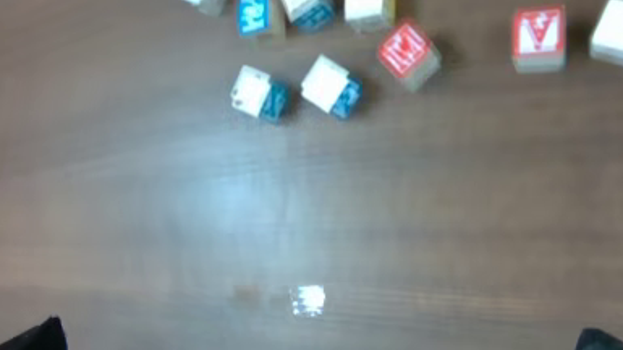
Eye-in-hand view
the red-faced cube near x=408, y=55 grip opening = 41 millimeters.
the red-faced cube near x=408, y=55 z-depth = 370 millimeters.
